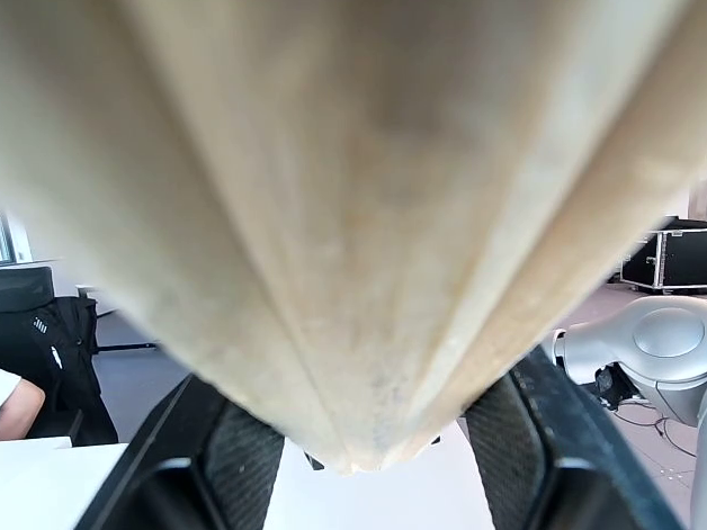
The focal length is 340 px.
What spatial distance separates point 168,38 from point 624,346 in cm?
31.8

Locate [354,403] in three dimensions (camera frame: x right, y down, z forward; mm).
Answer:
(0, 26, 63)

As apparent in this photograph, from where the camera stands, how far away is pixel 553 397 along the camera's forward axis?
0.06m

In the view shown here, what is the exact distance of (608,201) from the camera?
0.141 ft

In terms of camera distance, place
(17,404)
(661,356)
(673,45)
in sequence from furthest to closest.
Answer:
1. (17,404)
2. (661,356)
3. (673,45)

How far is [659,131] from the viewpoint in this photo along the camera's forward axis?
0.134 feet

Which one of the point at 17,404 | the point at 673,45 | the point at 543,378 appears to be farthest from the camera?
the point at 17,404

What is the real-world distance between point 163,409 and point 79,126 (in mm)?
45

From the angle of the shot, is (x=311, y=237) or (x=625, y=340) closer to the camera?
(x=311, y=237)

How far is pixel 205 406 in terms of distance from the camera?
59 mm

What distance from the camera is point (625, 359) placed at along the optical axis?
0.801 ft

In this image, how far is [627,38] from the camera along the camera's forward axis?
0.04m

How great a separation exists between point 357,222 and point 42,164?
0.04 meters

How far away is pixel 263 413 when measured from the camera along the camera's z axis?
6.6cm

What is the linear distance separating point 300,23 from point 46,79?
3.6 cm

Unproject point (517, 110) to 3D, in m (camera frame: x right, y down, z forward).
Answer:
(0.019, -0.018, 0.040)

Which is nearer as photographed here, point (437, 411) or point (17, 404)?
point (437, 411)

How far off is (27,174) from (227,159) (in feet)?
0.10

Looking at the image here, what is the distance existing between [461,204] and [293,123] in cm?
2.2

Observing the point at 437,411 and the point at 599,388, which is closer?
the point at 437,411

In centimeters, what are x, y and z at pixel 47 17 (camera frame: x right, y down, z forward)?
(-3.9, -3.2, 4.6)

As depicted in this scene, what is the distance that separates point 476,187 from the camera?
4.2cm

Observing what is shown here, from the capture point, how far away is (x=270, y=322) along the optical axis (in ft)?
0.17
